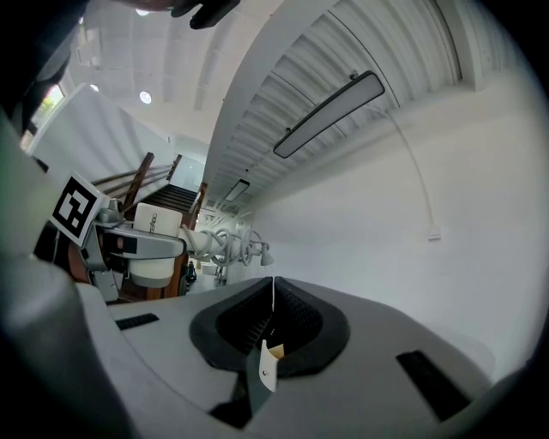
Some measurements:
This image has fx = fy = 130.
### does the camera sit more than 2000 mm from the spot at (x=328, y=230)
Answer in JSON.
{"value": false}

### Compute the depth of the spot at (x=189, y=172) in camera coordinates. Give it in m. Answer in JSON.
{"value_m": 4.43}

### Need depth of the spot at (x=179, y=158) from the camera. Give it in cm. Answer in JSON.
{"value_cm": 420}

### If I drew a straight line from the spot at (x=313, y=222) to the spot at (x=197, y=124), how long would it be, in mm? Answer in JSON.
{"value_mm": 4092}

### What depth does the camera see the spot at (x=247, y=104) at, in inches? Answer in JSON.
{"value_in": 38}

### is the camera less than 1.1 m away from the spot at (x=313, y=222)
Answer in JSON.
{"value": false}

